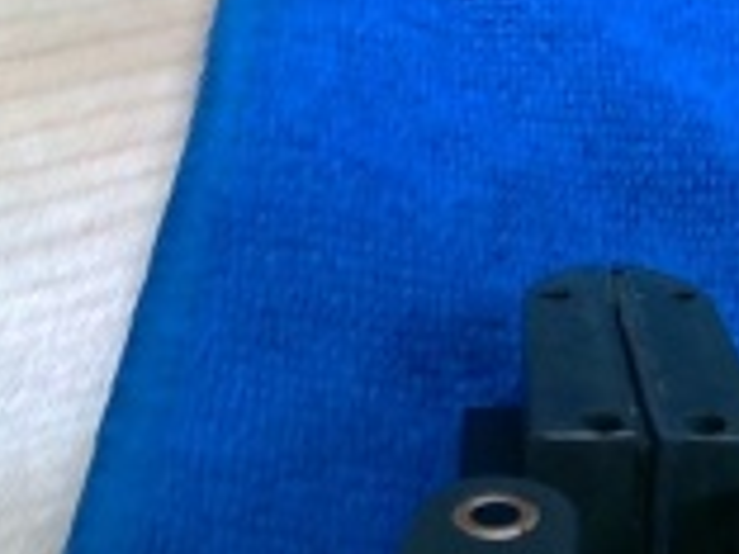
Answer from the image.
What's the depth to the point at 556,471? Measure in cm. That's 8 centimeters.
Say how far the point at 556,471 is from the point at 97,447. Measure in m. That's roughly 0.05 meters.
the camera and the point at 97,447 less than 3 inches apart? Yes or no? No.
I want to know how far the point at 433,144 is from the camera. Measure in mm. That's 120 millimeters.
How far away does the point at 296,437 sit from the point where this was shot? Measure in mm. I'd say 100 millimeters.
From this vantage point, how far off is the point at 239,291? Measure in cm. About 11 centimeters from the camera.
